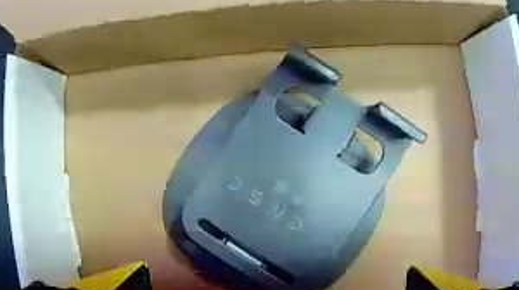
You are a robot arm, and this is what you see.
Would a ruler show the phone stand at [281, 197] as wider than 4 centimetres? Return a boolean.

True

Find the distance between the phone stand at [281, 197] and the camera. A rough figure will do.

It's 13 centimetres away.

